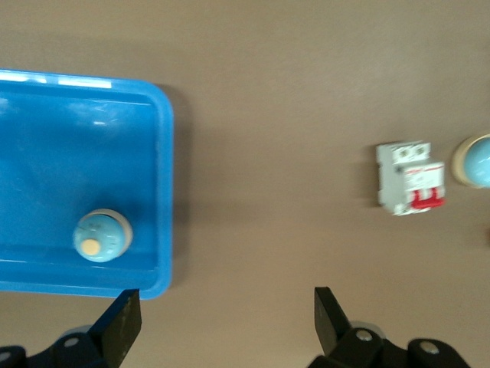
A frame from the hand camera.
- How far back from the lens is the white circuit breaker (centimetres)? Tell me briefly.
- Its depth is about 29.6 cm.
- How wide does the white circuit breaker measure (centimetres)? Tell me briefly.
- 6.7 cm
